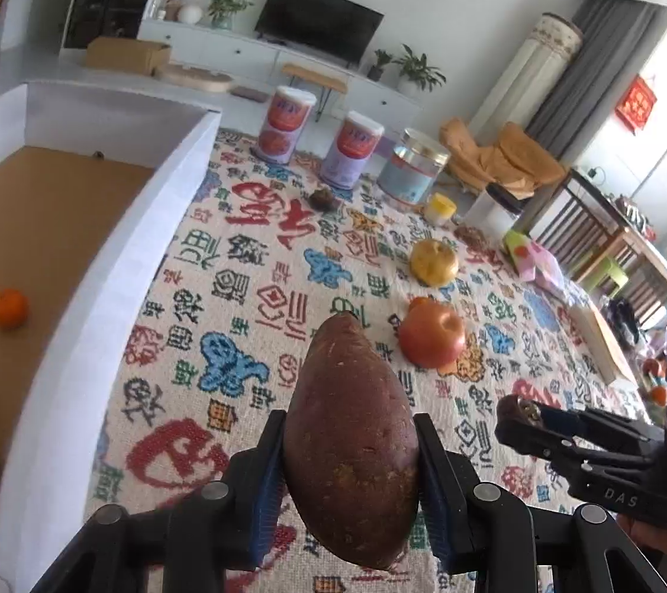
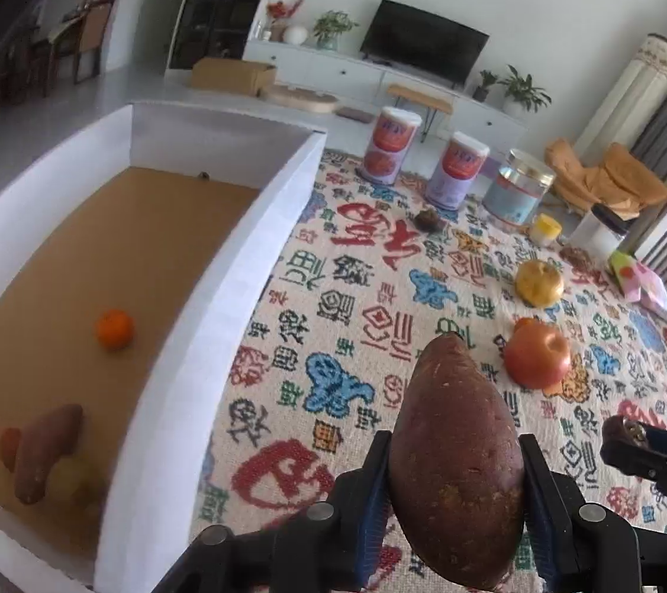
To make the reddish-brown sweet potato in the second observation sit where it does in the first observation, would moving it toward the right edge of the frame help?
no
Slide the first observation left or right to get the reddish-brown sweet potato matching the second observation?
right
